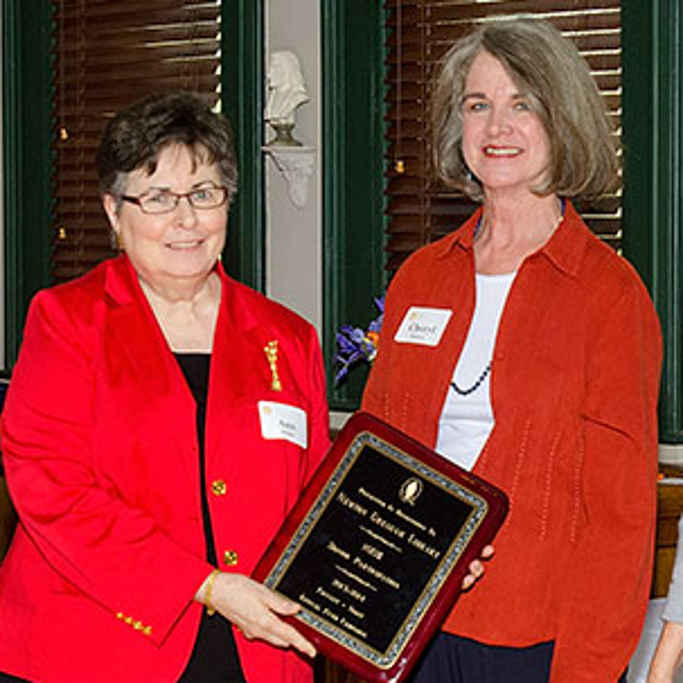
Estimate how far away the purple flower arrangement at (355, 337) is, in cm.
483.2
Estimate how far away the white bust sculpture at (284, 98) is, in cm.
504.9
